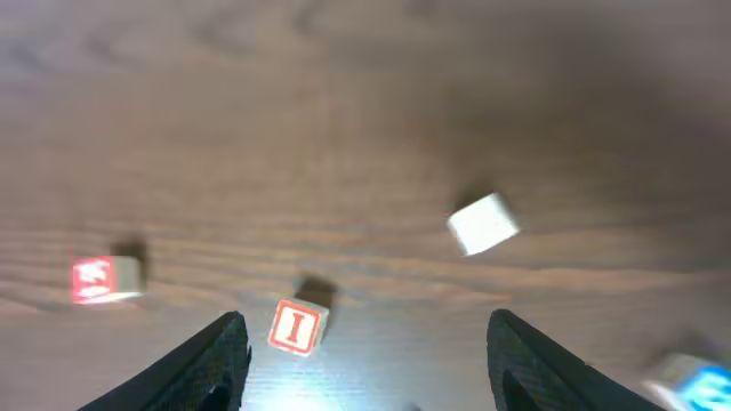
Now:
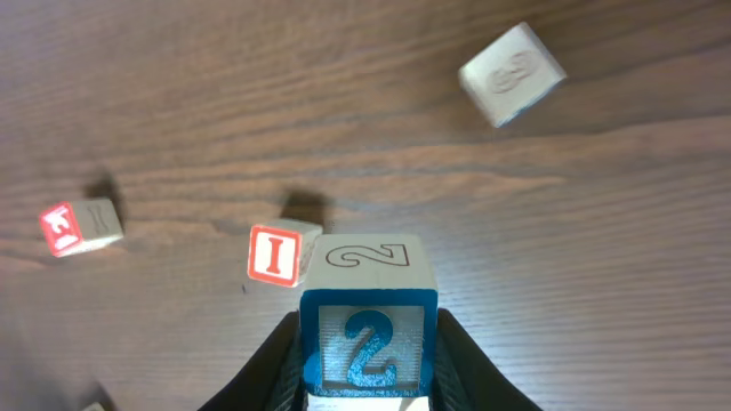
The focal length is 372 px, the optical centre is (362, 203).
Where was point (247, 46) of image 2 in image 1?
[293, 162]
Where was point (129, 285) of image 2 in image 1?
[133, 341]
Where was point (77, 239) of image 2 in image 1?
[108, 290]
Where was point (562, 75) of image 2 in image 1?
[518, 229]
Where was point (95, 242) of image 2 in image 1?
[116, 295]
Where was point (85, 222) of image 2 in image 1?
[119, 276]
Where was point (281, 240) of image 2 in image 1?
[303, 316]
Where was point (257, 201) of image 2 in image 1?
[277, 281]
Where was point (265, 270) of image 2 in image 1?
[284, 338]
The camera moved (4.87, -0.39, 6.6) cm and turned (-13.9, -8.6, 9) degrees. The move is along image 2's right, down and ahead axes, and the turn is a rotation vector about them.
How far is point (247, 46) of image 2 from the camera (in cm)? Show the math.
Same point in image 1: (293, 162)
Lens distortion: small
With the camera's turn undone = (293, 162) rotated by (13.9, 8.6, -9) degrees = (334, 76)
Shift in x = 334 - 247 = 87 px
Pixels from centre = 334 - 362 = -28 px
Depth = (focal length * move right - pixels from centre * move ahead) / shift = (372 * 4.87 - (-28) * 6.6) / 87 = (1811.64 - (-184.8)) / 87 = 1996.44 / 87 = 22.9 cm
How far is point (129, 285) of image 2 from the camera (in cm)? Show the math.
Same point in image 1: (133, 341)
Lens distortion: small
With the camera's turn undone = (133, 341) rotated by (13.9, 8.6, -9) degrees = (229, 264)
Shift in x = 229 - 129 = 100 px
Pixels from centre = 229 - 362 = -133 px
Depth = (focal length * move right - pixels from centre * move ahead) / shift = (372 * 4.87 - (-133) * 6.6) / 100 = (1811.64 - (-877.8)) / 100 = 2689.44 / 100 = 26.9 cm
